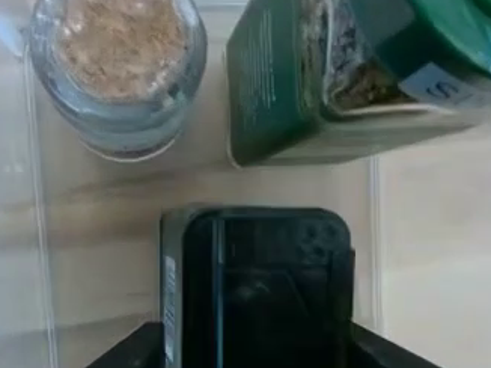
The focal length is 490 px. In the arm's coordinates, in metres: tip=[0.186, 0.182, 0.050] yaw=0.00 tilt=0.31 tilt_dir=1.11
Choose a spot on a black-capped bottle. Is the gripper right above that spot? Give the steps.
Black-capped bottle: at (262, 355)
Spot straight below the gripper: (248, 340)
Offset right in the image ≈ -0.002 m
Offset up in the image ≈ 0.003 m
Image right, in the arm's axes = (cos(yaw), sin(yaw)) = (cos(0.00), sin(0.00)) = (1.000, 0.000)
Image up, in the arm's axes = (-sin(yaw), cos(yaw)) = (0.000, 1.000)
Move = offset right × image right + offset up × image up = -0.002 × (1.000, 0.000) + 0.003 × (0.000, 1.000) = (-0.002, 0.003) m
Target = tip + move = (0.186, 0.182) + (-0.002, 0.003) = (0.184, 0.185) m
Distance to move = √((-0.002)² + 0.003²) = 0.004 m
Lined up (within 0.02 m)? 0.004 < 0.02, so yes
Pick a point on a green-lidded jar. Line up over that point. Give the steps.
Green-lidded jar: at (395, 55)
Spot straight below the gripper: (248, 340)
Offset right in the image ≈ 0.013 m
Offset up in the image ≈ 0.050 m
Image right, in the arm's axes = (cos(yaw), sin(yaw)) = (cos(0.00), sin(0.00)) = (1.000, 0.000)
Image up, in the arm's axes = (-sin(yaw), cos(yaw)) = (0.000, 1.000)
Move = offset right × image right + offset up × image up = 0.013 × (1.000, 0.000) + 0.050 × (0.000, 1.000) = (0.013, 0.050) m
Target = tip + move = (0.186, 0.182) + (0.013, 0.050) = (0.199, 0.232) m
Distance to move = √(0.013² + 0.050²) = 0.052 m
Lined up before the move (within 0.02 m)? 0.052 ≥ 0.02, so no
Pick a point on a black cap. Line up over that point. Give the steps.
Black cap: at (214, 281)
Spot straight below the gripper: (248, 340)
Offset right in the image ≈ -0.011 m
Offset up in the image ≈ 0.016 m
Image right, in the arm's axes = (cos(yaw), sin(yaw)) = (cos(0.00), sin(0.00)) = (1.000, 0.000)
Image up, in the arm's axes = (-sin(yaw), cos(yaw)) = (0.000, 1.000)
Move = offset right × image right + offset up × image up = -0.011 × (1.000, 0.000) + 0.016 × (0.000, 1.000) = (-0.011, 0.016) m
Target = tip + move = (0.186, 0.182) + (-0.011, 0.016) = (0.175, 0.198) m
Distance to move = √((-0.011)² + 0.016²) = 0.019 m
Lined up before the move (within 0.02 m)? 0.019 < 0.02, so yes
